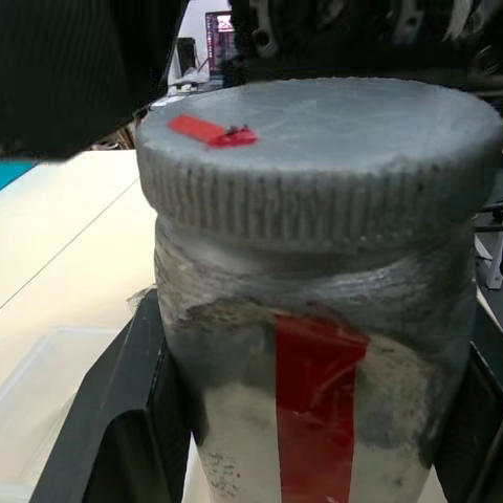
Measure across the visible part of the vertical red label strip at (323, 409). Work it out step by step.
True span ≈ 1.1 cm
Opposite edges: (277, 409), (353, 409)
Span in pixels = 353 - 277 = 76 px
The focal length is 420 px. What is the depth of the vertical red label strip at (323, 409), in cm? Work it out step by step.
Distance from the camera = focal length * true span / span in pixels = 420 * 1.1 / 76 = 6.1 cm
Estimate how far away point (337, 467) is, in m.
0.065
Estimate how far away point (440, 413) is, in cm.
6.3
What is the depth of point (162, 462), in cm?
6.5
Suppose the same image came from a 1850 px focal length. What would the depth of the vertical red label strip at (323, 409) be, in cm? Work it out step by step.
Distance from the camera = focal length * true span / span in pixels = 1850 * 1.1 / 76 = 26.8 cm
